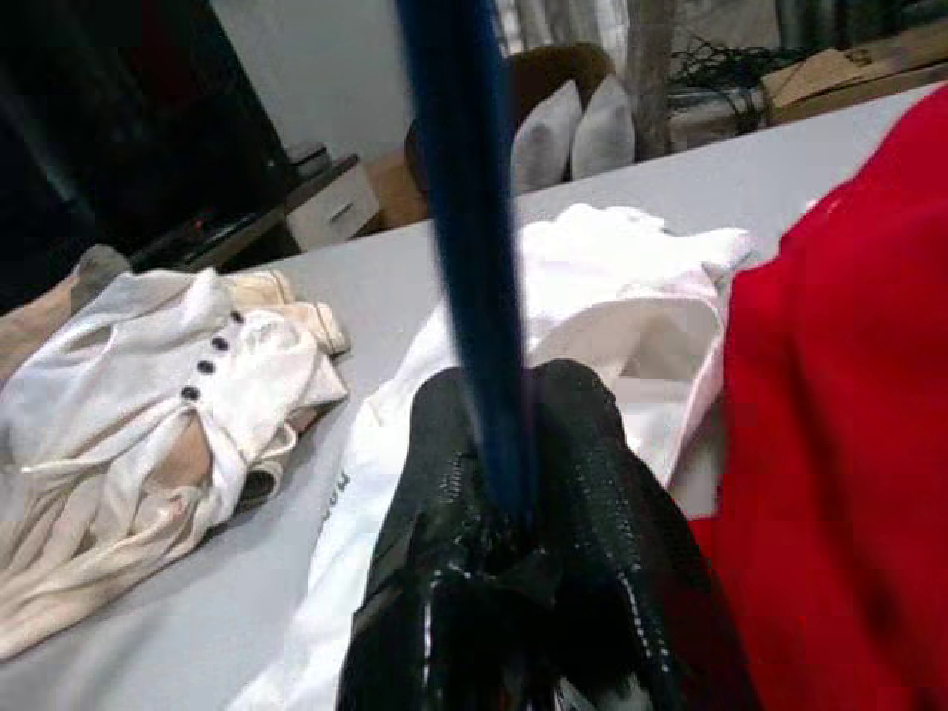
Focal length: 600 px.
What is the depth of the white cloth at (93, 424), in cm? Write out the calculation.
Physical size: about 14.7 cm
Edge pixels: (32, 355), (197, 541)
Apparent size = sqrt((197 - 32)^2 + (541 - 355)^2) = 249 px
Depth = focal length * physical size / apparent size = 600 * 14.7 / 249 = 35.4 cm
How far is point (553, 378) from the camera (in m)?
0.083
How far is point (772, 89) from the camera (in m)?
1.296
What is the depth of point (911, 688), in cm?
12.4
